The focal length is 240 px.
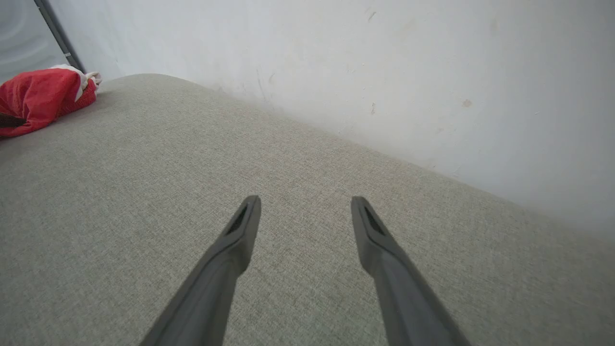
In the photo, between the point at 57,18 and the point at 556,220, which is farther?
the point at 57,18

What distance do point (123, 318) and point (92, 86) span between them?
0.387 meters

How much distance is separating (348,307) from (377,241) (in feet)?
0.284

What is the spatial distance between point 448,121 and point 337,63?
0.623 feet

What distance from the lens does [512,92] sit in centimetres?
26.7

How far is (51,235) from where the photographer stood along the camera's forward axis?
177mm

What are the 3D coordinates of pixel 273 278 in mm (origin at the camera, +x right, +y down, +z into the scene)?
(-21, 71, 157)

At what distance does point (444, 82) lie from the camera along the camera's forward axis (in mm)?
306

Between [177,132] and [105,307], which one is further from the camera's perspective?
[177,132]

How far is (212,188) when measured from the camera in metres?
0.218

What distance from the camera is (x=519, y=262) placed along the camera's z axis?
0.576ft

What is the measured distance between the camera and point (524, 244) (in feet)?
0.620

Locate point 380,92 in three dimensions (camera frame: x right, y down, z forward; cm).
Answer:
(11.6, -12.2, 36.7)

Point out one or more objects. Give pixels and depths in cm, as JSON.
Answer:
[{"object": "white wall", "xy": [384, 71], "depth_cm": 34.6}, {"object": "garment", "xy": [39, 98], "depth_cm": 30.0}]

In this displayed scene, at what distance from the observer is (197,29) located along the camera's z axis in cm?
54.7

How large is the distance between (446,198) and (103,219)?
0.301 m

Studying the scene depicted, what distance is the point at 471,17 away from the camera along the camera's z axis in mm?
253

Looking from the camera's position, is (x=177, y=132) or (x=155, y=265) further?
(x=177, y=132)
